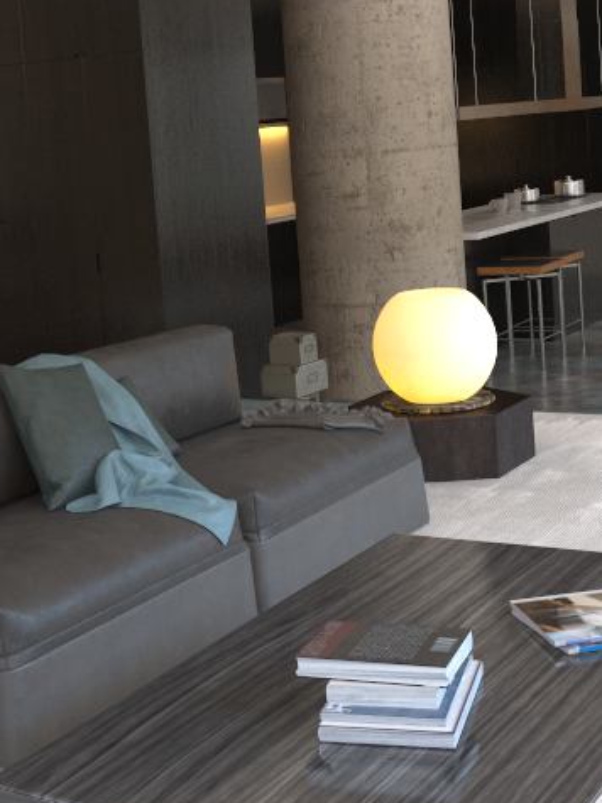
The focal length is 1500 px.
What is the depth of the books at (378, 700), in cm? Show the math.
Endpoints: (327, 687), (482, 687)
Actual span ≈ 26.7 cm
Span in the image = 482 - 327 = 155 px
Depth = focal length · actual span / span in the image = 1500 · 26.7 / 155 = 258.4 cm
